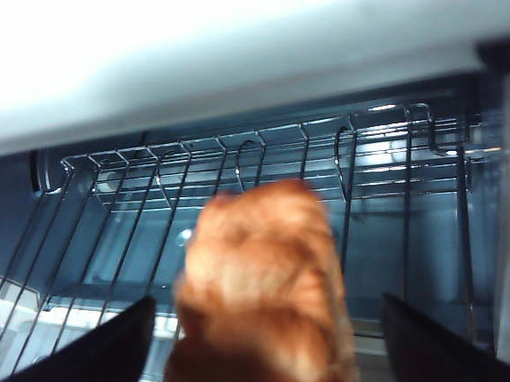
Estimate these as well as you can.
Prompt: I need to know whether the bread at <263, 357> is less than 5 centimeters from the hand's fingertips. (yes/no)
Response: yes

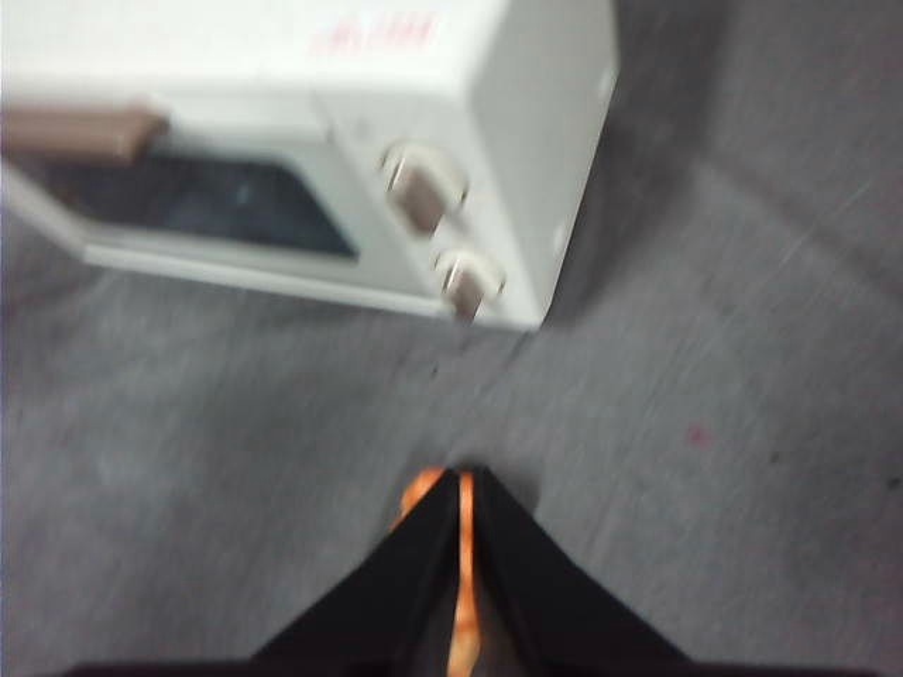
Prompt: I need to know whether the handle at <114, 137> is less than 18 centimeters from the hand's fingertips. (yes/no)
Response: no

